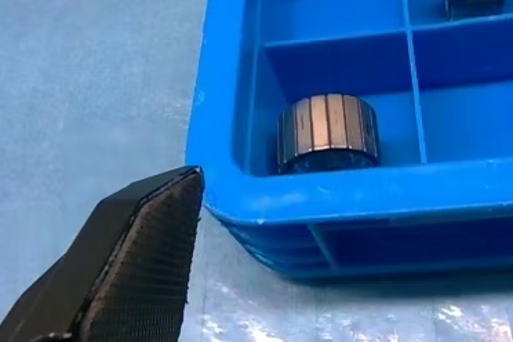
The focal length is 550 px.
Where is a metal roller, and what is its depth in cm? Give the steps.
Pixel: (326, 130)
Edge pixels: (279, 134), (377, 130)
Apparent size = sqrt((377 - 279)^2 + (134 - 130)^2) = 98 px
Actual size ≈ 3.1 cm
Depth = focal length * actual size / apparent size = 550 * 3.1 / 98 = 17.4 cm
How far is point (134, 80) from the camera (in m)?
0.25
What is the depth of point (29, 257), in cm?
20.7
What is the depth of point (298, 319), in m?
0.17
